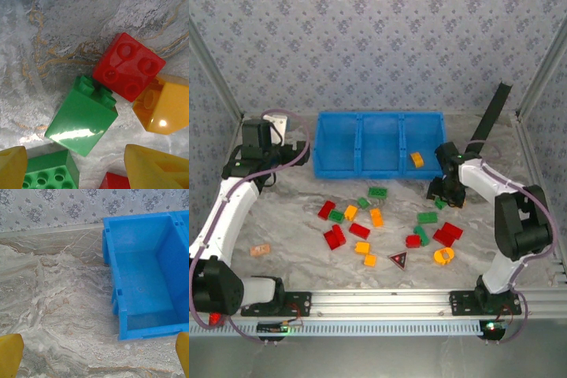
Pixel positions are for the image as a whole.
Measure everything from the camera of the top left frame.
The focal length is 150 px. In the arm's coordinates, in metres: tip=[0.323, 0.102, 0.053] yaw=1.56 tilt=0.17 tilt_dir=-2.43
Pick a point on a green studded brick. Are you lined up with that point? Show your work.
Green studded brick: pixel (51, 173)
Going straight down, the gripper lands at: (76, 146)
Error right in the picture ≈ -0.024 m
Error up in the picture ≈ -0.039 m
Picture right, in the arm's axes = (cos(yaw), sin(yaw)) = (cos(1.56), sin(1.56)) = (0.011, 1.000)
Picture up, in the arm's axes = (-sin(yaw), cos(yaw)) = (-1.000, 0.011)
Move = error right × picture right + error up × picture up = -0.024 × (0.011, 1.000) + (-0.039) × (-1.000, 0.011) = (0.039, -0.024) m
New position = tip + move = (0.323, 0.102) + (0.039, -0.024) = (0.362, 0.078) m
Length of the move = √(0.039² + (-0.024)²) = 0.046 m
Lined up (within 0.02 m)? 0.046 ≥ 0.02, so no
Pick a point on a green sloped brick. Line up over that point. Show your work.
Green sloped brick: pixel (81, 118)
Going straight down, the gripper lands at: (76, 146)
Error right in the picture ≈ 0.003 m
Error up in the picture ≈ 0.020 m
Picture right, in the arm's axes = (cos(yaw), sin(yaw)) = (cos(1.56), sin(1.56)) = (0.011, 1.000)
Picture up, in the arm's axes = (-sin(yaw), cos(yaw)) = (-1.000, 0.011)
Move = error right × picture right + error up × picture up = 0.003 × (0.011, 1.000) + 0.020 × (-1.000, 0.011) = (-0.020, 0.003) m
New position = tip + move = (0.323, 0.102) + (-0.020, 0.003) = (0.303, 0.105) m
Length of the move = √((-0.020)² + 0.003²) = 0.02022 m
Lined up before the move (within 0.02 m)? 0.02022 ≥ 0.02, so no
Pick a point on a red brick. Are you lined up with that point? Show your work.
Red brick: pixel (128, 67)
Going straight down, the gripper lands at: (76, 146)
Error right in the picture ≈ 0.030 m
Error up in the picture ≈ 0.049 m
Picture right, in the arm's axes = (cos(yaw), sin(yaw)) = (cos(1.56), sin(1.56)) = (0.011, 1.000)
Picture up, in the arm's axes = (-sin(yaw), cos(yaw)) = (-1.000, 0.011)
Move = error right × picture right + error up × picture up = 0.030 × (0.011, 1.000) + 0.049 × (-1.000, 0.011) = (-0.049, 0.031) m
New position = tip + move = (0.323, 0.102) + (-0.049, 0.031) = (0.274, 0.133) m
Length of the move = √((-0.049)² + 0.031²) = 0.058 m
Lined up (within 0.02 m)? 0.058 ≥ 0.02, so no
